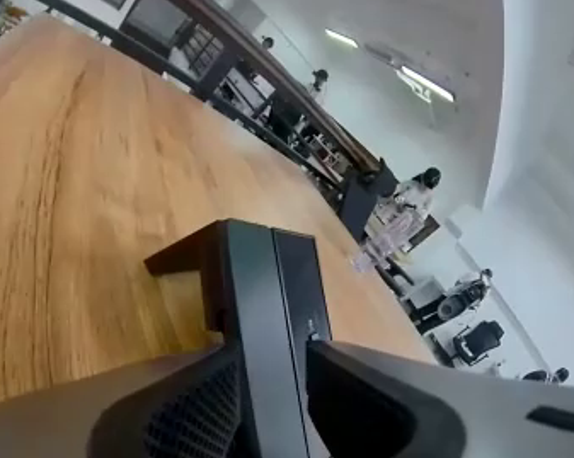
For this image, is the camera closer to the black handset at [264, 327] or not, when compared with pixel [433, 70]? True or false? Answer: true
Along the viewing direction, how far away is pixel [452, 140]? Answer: 4.59m
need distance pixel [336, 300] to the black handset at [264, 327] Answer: 0.33m
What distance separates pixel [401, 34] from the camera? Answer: 3.72m
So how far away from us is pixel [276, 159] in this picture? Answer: 0.87m
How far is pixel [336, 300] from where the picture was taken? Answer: 0.44m
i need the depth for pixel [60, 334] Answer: 0.11m
